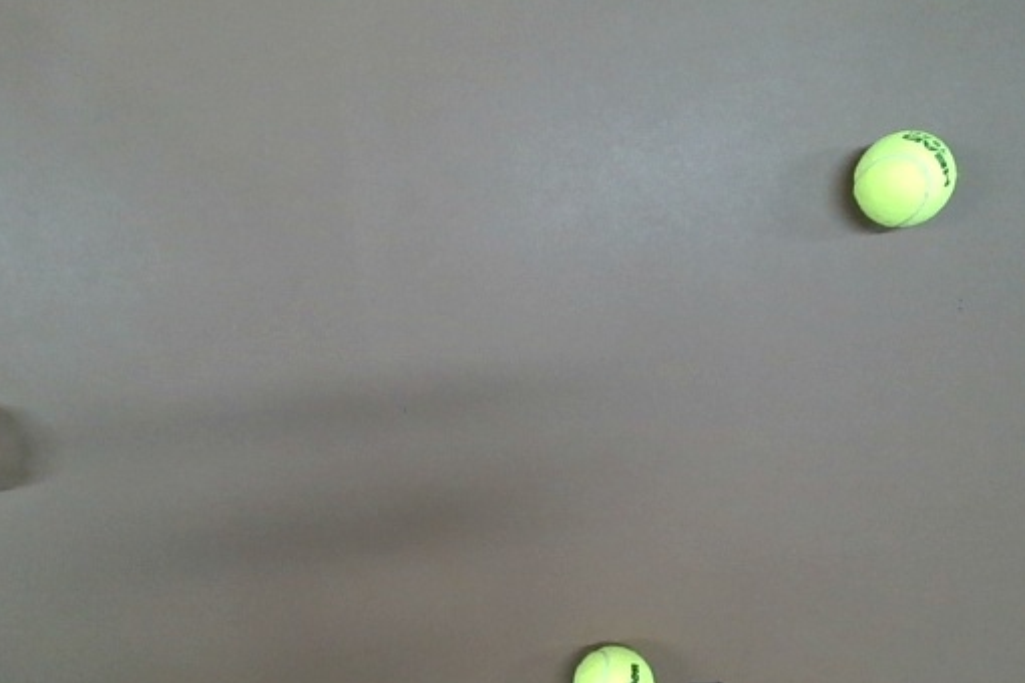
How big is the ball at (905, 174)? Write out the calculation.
True span ~ 6.5 cm
Endpoints: (905, 131), (905, 225)
Apparent span = 225 - 131 = 94 px
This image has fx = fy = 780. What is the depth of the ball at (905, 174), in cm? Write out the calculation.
Distance from the camera = focal length * true span / apparent span = 780 * 6.5 / 94 = 53.9 cm
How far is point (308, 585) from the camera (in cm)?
67.1
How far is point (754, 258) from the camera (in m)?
0.60
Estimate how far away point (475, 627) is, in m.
0.67
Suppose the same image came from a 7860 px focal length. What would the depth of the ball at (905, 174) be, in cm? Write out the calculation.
Distance from the camera = focal length * true span / apparent span = 7860 * 6.5 / 94 = 543.5 cm
